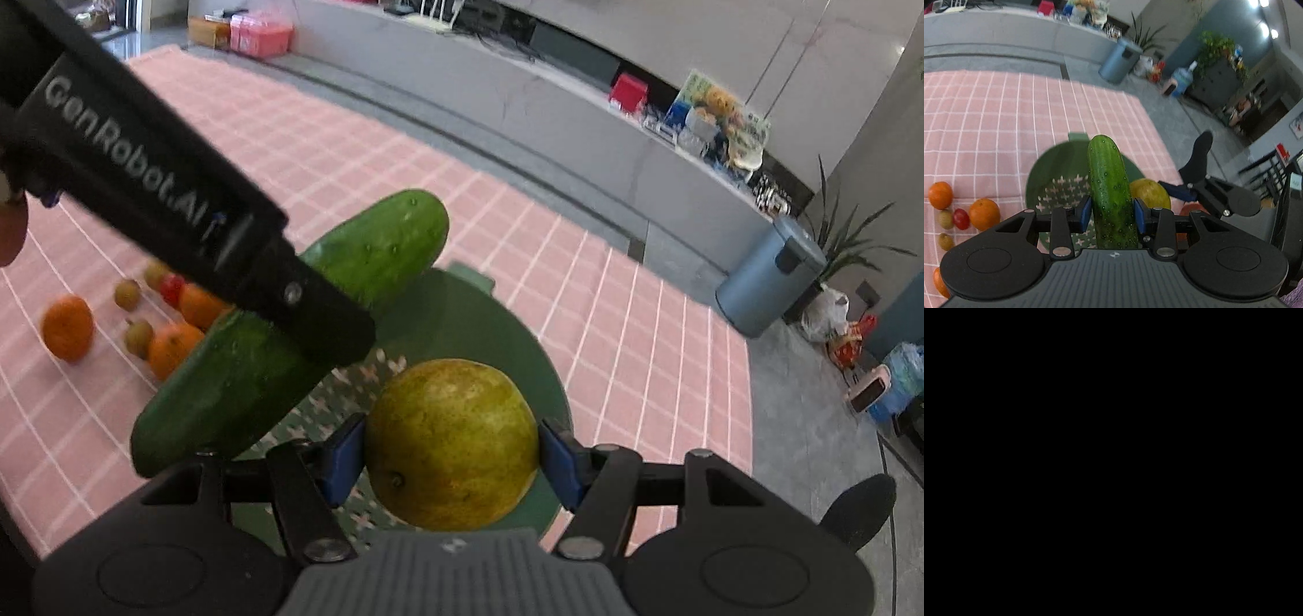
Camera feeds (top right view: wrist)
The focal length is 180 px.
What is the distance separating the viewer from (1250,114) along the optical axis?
11.975ft

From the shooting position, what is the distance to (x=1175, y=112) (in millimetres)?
1881

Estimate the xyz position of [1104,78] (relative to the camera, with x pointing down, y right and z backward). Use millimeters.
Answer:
(-702, -87, -1442)

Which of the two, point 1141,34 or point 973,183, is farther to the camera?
point 1141,34

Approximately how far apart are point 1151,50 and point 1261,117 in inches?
168.78

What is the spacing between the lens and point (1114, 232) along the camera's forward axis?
5.07 inches

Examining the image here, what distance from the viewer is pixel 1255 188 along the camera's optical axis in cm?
225.9

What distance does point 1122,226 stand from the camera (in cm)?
13.0

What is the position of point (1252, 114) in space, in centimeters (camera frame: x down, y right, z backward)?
(-119.4, 379.8, -365.9)

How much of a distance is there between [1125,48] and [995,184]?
1361mm

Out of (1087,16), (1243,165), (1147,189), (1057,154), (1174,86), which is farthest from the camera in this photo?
(1243,165)

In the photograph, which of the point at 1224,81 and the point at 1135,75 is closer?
the point at 1135,75

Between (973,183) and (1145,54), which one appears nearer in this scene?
(973,183)

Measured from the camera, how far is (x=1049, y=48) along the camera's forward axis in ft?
4.137

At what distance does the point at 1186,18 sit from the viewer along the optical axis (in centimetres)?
150.3

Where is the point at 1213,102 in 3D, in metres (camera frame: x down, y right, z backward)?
(-1.007, 1.798, -2.725)

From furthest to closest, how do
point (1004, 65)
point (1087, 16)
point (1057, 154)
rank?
1. point (1087, 16)
2. point (1004, 65)
3. point (1057, 154)

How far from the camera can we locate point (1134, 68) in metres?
1.842

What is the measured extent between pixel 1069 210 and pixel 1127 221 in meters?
0.051

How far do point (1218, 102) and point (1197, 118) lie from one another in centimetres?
99.1

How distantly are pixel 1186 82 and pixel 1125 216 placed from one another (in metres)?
2.303

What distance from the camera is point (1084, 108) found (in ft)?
1.406

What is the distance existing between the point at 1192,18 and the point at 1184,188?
7.714ft
